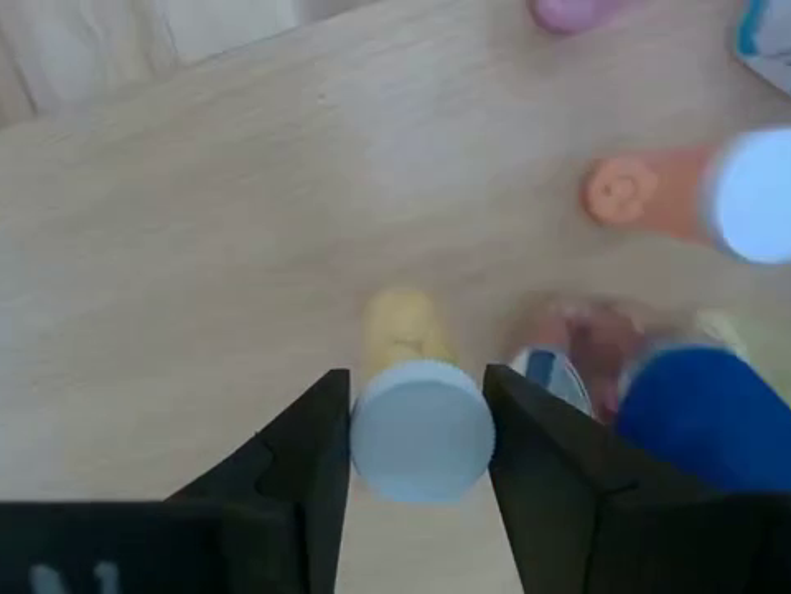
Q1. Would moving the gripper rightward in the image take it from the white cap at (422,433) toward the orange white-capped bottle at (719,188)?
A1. yes

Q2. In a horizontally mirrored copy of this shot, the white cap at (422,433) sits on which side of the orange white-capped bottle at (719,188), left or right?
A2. right

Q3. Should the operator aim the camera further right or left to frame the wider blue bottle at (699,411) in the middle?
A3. right

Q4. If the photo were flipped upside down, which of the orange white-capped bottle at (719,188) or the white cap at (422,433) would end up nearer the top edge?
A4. the white cap

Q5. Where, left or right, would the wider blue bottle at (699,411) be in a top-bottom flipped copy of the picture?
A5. right

